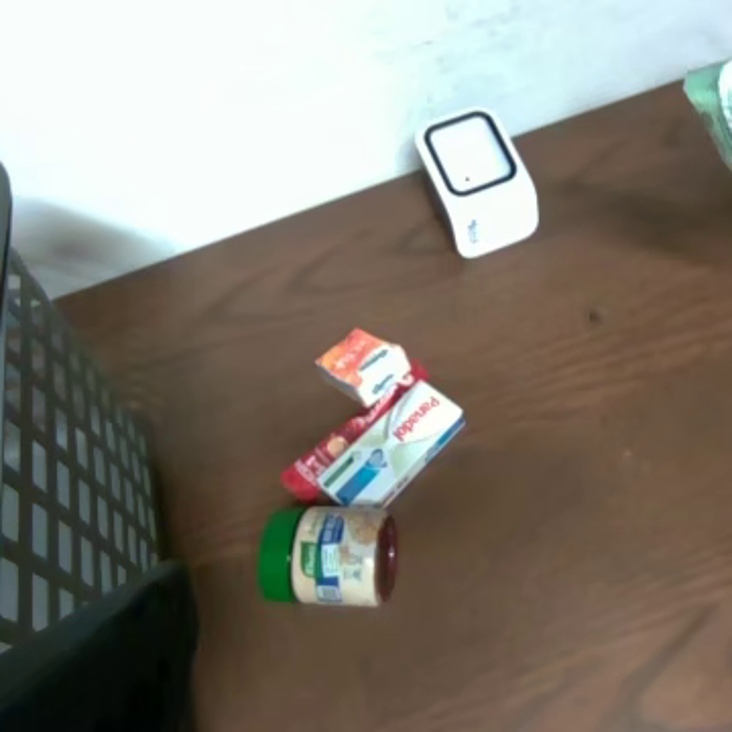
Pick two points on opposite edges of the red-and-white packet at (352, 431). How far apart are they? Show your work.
Actual size ≈ 15.4 cm
Endpoints: (291, 493), (419, 365)
Size in the image = √((419 - 291)² + (493 - 365)²) = 181 px
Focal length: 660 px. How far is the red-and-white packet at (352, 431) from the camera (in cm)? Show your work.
Depth = focal length · actual size / size in the image = 660 · 15.4 / 181 = 56.2 cm
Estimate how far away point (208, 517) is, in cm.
54.0
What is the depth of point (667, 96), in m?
0.782
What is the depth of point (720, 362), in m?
0.578
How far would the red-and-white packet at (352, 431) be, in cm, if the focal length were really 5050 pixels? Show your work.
Depth = focal length · actual size / size in the image = 5050 · 15.4 / 181 = 429.7 cm
